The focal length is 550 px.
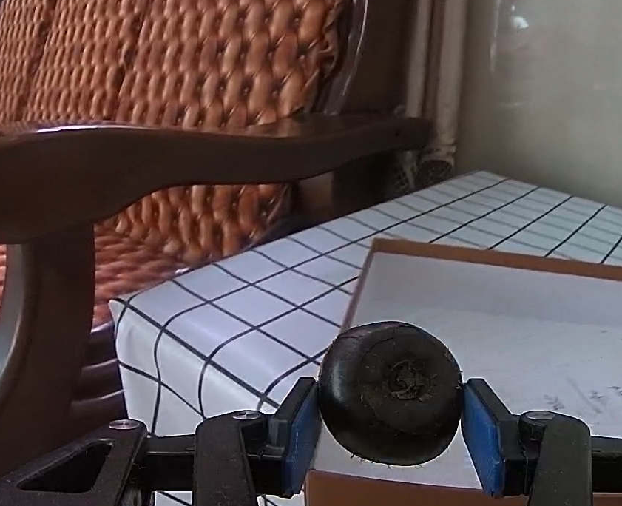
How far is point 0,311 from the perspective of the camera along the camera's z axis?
1.435 ft

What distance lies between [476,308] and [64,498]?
0.33m

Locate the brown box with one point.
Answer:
(614,503)

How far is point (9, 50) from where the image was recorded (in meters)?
1.44

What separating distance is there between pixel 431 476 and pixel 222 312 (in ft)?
0.61

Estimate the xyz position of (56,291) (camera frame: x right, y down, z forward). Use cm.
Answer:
(-21.3, 3.1, 42.5)

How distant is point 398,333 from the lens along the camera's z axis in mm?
149

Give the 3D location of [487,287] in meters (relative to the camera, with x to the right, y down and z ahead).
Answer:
(0.117, 0.023, 0.356)

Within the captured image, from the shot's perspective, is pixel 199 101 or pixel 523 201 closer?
pixel 523 201

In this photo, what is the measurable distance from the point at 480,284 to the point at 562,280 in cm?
5.7

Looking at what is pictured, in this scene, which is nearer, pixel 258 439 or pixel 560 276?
pixel 258 439

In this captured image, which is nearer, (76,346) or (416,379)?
(416,379)

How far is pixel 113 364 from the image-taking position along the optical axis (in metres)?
0.49

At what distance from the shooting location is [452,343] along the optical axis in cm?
32.8

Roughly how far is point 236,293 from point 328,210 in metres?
0.32

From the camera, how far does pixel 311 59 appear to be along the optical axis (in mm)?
694

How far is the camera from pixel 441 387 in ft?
0.45

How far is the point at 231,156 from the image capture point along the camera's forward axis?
1.626 ft

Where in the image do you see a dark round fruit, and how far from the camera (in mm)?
[393, 393], 138 mm
